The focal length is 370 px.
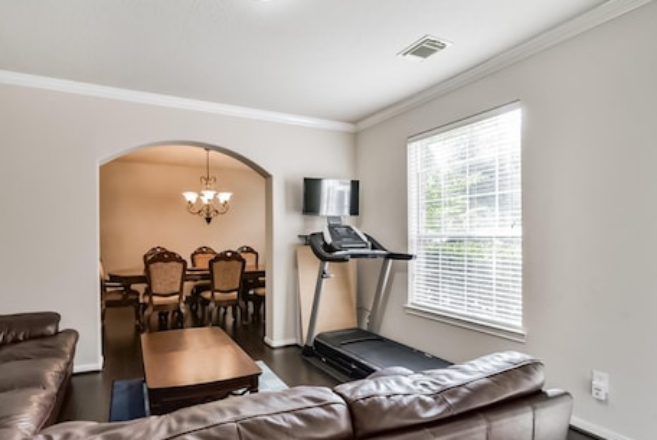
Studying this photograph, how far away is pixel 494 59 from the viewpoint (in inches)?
125

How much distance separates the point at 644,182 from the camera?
241cm

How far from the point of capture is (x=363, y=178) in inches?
187

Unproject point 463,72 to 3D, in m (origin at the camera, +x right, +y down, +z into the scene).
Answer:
(1.15, -1.29, 3.42)

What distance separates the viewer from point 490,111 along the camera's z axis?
3.26 meters

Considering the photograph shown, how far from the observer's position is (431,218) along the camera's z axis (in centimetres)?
386

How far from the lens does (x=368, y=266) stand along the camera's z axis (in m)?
4.59

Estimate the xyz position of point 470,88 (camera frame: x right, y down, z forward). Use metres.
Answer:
(1.21, -1.15, 3.44)

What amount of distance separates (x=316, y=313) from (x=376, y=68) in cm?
249

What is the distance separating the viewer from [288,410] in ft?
3.09

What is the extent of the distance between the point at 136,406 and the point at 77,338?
0.77 m

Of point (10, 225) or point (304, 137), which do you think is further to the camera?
point (304, 137)

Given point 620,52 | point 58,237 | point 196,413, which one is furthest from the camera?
point 58,237

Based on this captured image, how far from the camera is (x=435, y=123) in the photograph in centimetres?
377

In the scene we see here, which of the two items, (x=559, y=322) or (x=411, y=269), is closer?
(x=559, y=322)

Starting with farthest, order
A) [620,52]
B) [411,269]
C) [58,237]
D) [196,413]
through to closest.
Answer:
[411,269], [58,237], [620,52], [196,413]

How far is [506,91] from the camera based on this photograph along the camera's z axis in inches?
124

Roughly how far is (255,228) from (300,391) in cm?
712

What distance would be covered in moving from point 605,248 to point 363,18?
2133mm

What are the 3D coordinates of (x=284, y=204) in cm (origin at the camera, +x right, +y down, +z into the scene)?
(-55, -19, 433)

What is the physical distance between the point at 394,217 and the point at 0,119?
3.95 meters

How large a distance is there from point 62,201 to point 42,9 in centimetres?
167
